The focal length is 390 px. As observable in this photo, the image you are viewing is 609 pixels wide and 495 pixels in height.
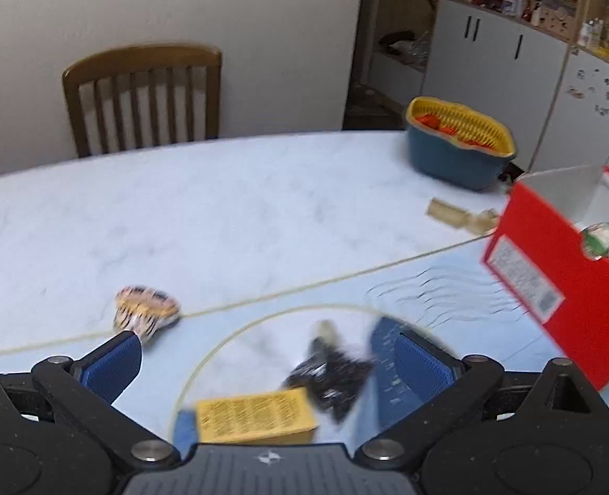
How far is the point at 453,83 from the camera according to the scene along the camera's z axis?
7.427 ft

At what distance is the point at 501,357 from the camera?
1.040 feet

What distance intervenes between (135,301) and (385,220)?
0.956 ft

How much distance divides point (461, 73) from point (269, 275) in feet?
7.769

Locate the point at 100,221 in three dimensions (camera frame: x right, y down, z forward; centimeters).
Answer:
(-22.1, -2.8, 38.6)

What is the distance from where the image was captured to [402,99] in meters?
2.750

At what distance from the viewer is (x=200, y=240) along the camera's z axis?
0.385 metres

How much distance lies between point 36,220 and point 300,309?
12.37 inches

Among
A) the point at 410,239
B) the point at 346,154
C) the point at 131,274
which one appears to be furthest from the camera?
the point at 346,154

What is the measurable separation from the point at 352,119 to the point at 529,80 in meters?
1.279

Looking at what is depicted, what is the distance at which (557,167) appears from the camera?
175.4cm

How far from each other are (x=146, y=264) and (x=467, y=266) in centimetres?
33.4

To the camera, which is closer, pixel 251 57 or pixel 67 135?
pixel 67 135

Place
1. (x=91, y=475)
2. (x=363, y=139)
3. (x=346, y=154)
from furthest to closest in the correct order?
1. (x=363, y=139)
2. (x=346, y=154)
3. (x=91, y=475)

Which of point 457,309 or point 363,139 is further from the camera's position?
point 363,139

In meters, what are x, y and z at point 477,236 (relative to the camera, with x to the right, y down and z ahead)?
(0.215, -0.013, 0.454)

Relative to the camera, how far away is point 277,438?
0.219 metres

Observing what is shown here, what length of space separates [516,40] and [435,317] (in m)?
2.132

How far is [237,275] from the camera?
35.6 centimetres

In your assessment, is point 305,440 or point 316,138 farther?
point 316,138

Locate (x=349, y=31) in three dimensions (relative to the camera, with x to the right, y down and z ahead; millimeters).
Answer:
(170, -745, 1217)

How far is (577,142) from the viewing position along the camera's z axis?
160.0 cm

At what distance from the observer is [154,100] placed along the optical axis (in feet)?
3.333
